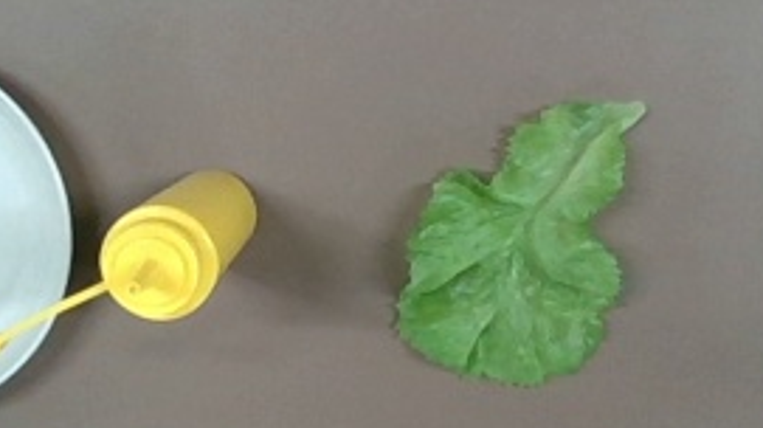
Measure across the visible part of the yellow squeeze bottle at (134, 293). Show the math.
Actual size ≈ 3.8 cm
Edges: (98, 251), (161, 323)
Apparent size = √((161 − 98)² + (323 − 251)²) = 96 px
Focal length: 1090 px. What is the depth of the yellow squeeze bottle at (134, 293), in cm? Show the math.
Depth = focal length × actual size / apparent size = 1090 × 3.8 / 96 = 43.1 cm
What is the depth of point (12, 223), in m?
0.577
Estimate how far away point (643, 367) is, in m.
0.596
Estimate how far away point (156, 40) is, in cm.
57.0
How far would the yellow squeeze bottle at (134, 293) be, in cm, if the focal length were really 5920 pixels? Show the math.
Depth = focal length × actual size / apparent size = 5920 × 3.8 / 96 = 234.3 cm
